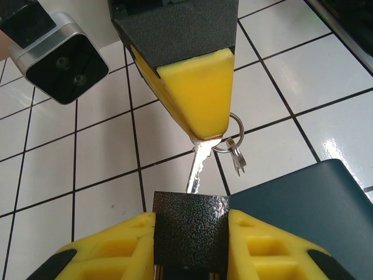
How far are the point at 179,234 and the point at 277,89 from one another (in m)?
0.26

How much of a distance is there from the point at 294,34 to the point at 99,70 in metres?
0.29

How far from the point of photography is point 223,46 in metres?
0.10

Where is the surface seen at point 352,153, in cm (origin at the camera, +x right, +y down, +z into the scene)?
(17.1, 1.3, 23.4)

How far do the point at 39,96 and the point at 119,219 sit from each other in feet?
1.03

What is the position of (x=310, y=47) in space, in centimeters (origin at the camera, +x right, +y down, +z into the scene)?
(16.7, -12.5, 30.5)

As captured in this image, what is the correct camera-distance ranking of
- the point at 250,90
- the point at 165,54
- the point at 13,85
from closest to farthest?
1. the point at 165,54
2. the point at 250,90
3. the point at 13,85

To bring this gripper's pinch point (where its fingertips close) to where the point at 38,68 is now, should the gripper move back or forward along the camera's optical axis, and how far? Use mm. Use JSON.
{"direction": "forward", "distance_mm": 34}

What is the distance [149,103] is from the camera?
0.35 m

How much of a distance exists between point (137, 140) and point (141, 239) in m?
0.26

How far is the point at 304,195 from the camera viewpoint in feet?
0.32

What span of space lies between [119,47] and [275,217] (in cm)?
42.5

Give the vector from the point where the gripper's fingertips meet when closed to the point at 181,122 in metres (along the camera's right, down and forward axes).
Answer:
(-0.003, -0.044, 0.027)

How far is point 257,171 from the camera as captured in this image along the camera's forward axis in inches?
10.00

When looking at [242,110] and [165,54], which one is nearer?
[165,54]

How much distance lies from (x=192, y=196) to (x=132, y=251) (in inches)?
1.19

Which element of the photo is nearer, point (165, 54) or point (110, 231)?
point (110, 231)

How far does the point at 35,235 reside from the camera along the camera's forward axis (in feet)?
0.99

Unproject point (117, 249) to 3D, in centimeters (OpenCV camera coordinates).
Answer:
(-2.1, 3.4, 7.3)

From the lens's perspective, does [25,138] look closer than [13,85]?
Yes

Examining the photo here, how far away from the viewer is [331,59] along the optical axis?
0.29 meters

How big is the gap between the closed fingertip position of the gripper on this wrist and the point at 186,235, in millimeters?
8

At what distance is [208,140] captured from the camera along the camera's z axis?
0.369ft

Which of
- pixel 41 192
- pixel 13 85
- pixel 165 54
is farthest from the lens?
pixel 13 85

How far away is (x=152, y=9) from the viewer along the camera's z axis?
105 mm

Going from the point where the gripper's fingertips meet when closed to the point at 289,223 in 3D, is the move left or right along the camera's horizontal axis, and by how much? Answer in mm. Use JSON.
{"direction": "right", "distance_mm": 41}

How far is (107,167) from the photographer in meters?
0.32
